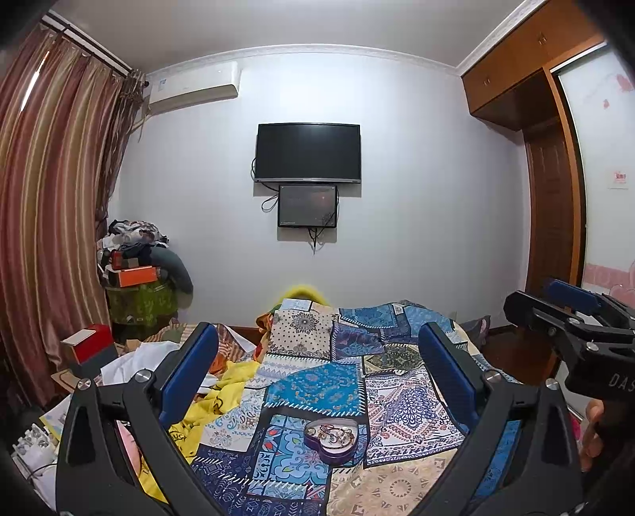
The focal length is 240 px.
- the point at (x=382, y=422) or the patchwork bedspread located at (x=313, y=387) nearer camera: point at (x=382, y=422)
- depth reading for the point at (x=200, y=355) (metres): 0.101
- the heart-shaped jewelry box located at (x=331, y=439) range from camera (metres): 0.338
